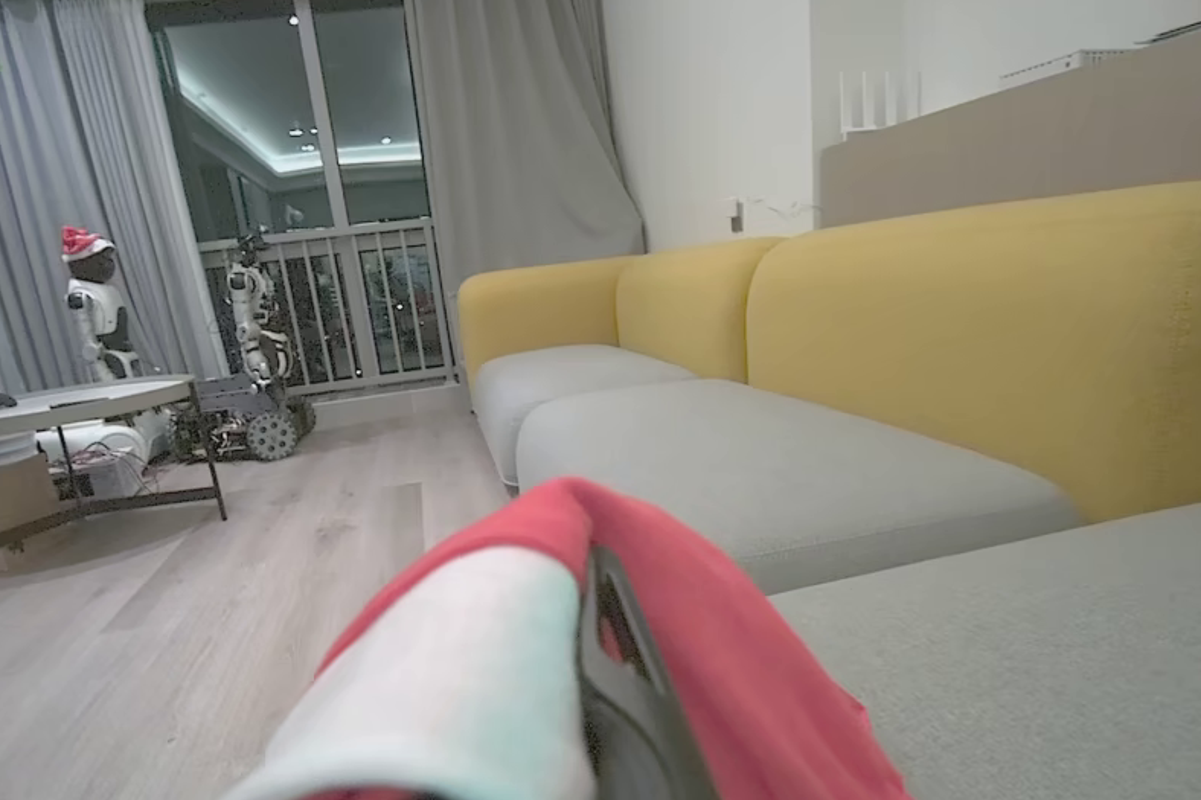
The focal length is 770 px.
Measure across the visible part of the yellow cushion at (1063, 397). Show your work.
Physical span: about 42.3 cm
Endpoints: (1040, 201), (1077, 505)
Span in pixels = sqrt((1077 - 1040)^2 + (505 - 201)^2) = 306 px
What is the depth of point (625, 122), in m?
3.784
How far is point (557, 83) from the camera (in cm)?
381.0
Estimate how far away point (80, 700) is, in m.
1.422
